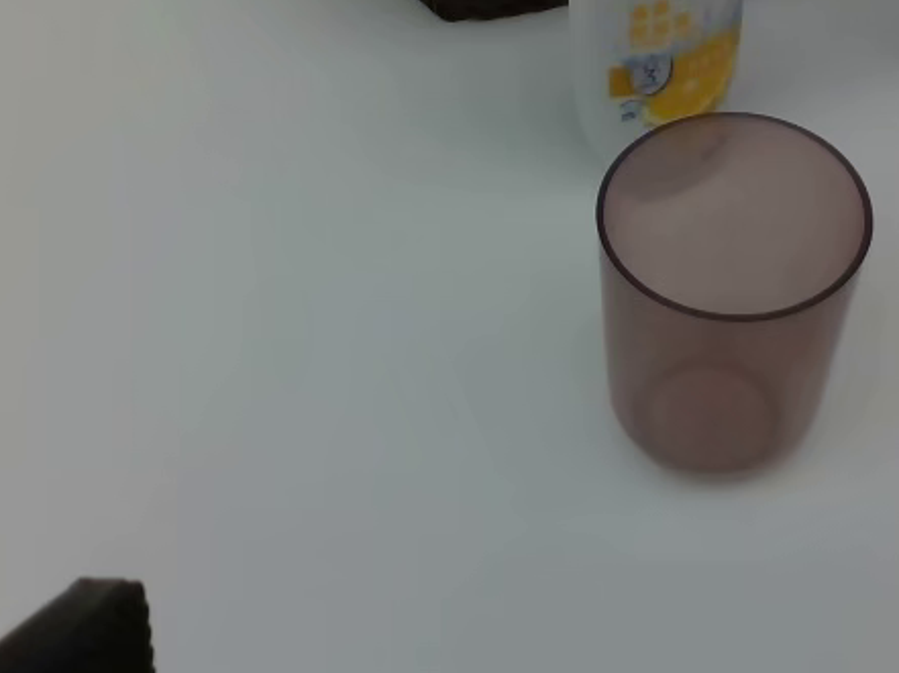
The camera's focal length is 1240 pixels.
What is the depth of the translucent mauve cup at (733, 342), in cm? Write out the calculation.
Physical size ≈ 11.0 cm
Edge pixels: (733, 113), (733, 476)
Apparent size = 476 − 113 = 363 px
Depth = focal length × physical size / apparent size = 1240 × 11.0 / 363 = 37.6 cm
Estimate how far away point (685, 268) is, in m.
0.366
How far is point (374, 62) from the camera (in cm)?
50.6
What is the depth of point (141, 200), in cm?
46.8
